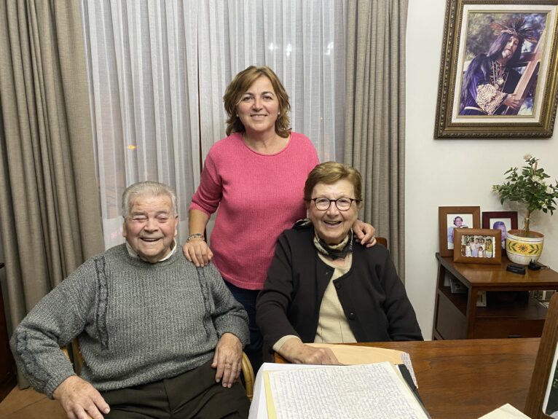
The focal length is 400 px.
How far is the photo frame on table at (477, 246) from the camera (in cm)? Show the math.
Endpoints: (453, 247), (501, 247)
Physical size ~ 29.0 cm
Size in the image = 501 - 453 = 48 px
Distance = focal length * physical size / size in the image = 400 * 29.0 / 48 = 241.7 cm
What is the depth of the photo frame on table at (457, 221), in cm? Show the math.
Endpoints: (450, 206), (450, 257)
Physical size ~ 31.9 cm
Size in the image = 257 - 206 = 51 px
Distance = focal length * physical size / size in the image = 400 * 31.9 / 51 = 250.2 cm
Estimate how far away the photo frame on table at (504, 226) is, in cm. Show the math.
Endpoints: (504, 211), (504, 253)
Physical size ~ 26.8 cm
Size in the image = 253 - 211 = 42 px
Distance = focal length * physical size / size in the image = 400 * 26.8 / 42 = 255.2 cm
